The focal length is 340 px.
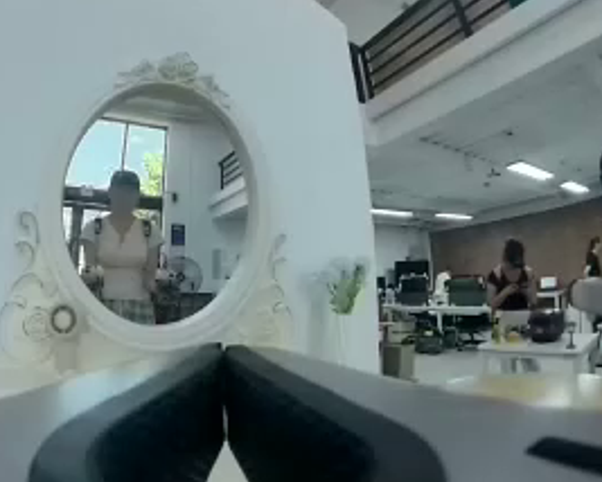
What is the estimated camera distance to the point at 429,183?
221.01 inches

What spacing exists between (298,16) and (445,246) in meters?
6.527

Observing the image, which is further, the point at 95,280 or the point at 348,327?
the point at 348,327

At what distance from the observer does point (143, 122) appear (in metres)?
0.748

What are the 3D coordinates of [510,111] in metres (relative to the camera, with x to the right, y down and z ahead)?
(2.107, -1.168, 3.070)

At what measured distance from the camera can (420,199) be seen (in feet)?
20.148

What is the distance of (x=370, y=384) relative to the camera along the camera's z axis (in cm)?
9.0

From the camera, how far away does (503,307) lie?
356.7 cm

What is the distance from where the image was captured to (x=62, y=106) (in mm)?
595

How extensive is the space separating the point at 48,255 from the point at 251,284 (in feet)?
1.505

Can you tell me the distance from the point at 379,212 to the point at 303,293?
5.375 meters

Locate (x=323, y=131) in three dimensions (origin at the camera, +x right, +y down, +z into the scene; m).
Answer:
(0.081, -0.350, 1.078)

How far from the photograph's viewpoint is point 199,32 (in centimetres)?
83.4

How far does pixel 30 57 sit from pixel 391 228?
21.204ft

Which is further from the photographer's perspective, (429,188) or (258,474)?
(429,188)

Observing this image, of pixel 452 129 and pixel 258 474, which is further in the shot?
pixel 452 129

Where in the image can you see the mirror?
[156,192]

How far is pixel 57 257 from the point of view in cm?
57.5
